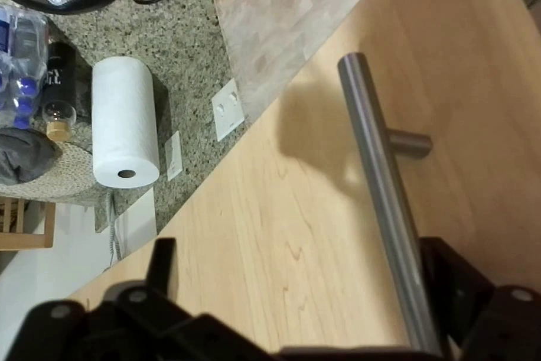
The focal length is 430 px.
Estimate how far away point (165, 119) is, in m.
1.199
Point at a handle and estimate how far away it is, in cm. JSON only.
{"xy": [406, 269], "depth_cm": 14.0}
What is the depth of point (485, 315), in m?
0.101
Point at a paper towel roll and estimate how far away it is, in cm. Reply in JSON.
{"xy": [126, 141], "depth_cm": 97.3}
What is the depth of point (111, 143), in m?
0.972
